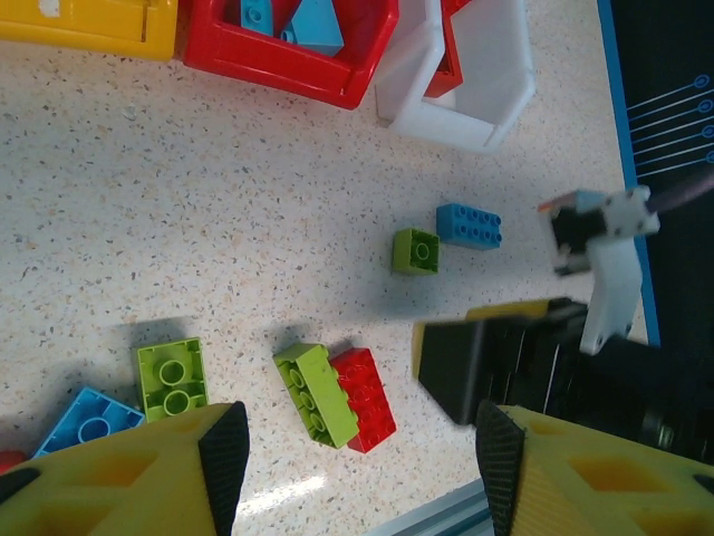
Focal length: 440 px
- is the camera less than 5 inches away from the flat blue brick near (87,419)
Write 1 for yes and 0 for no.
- 0
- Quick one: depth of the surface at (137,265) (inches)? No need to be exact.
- 9 inches
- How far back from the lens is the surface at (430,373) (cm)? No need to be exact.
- 24 centimeters
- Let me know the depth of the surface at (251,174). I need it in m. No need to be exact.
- 0.29 meters
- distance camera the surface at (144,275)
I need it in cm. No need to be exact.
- 24 centimeters
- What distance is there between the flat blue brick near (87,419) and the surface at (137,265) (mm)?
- 83 millimeters
